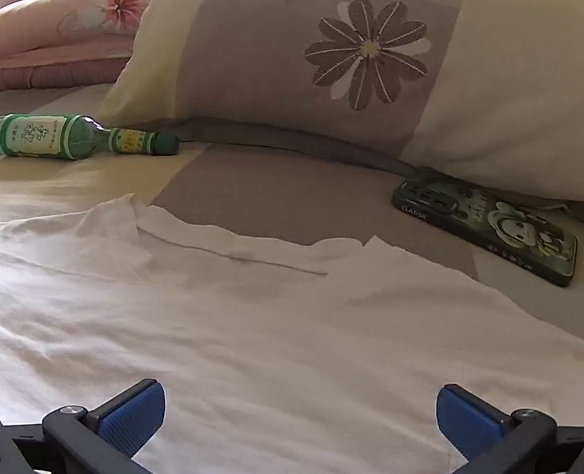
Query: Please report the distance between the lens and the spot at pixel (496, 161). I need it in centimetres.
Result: 33.9 cm
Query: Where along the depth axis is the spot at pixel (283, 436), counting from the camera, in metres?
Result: 0.158 m
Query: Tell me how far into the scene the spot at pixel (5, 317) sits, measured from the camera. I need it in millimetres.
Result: 201 mm
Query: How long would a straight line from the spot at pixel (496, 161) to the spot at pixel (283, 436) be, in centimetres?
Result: 29.7 cm
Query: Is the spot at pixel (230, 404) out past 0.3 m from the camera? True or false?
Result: false
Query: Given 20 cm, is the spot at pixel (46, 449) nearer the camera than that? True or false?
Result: true
